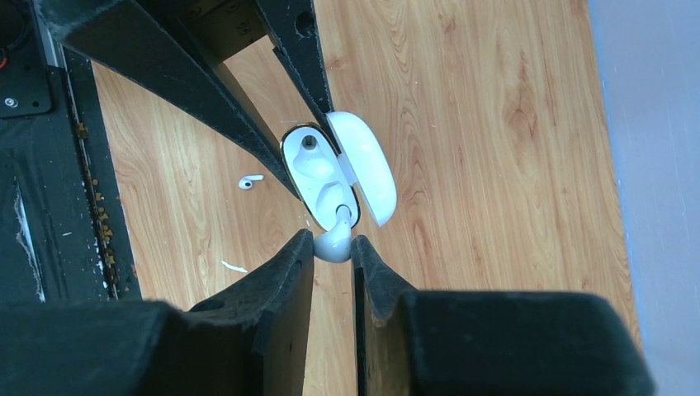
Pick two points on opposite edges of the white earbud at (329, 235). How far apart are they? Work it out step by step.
True span ~ 1.4 cm
Endpoints: (317, 236), (350, 234)
Apparent span = sqrt((350 - 317)**2 + (236 - 234)**2) = 33 px
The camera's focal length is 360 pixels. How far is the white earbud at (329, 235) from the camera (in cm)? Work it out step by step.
Distance = focal length * true span / apparent span = 360 * 1.4 / 33 = 15.3 cm
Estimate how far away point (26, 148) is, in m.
0.394
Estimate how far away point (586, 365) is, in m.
0.029
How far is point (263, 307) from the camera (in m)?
0.071
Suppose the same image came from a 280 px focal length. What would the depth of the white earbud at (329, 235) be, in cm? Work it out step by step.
Distance = focal length * true span / apparent span = 280 * 1.4 / 33 = 11.9 cm
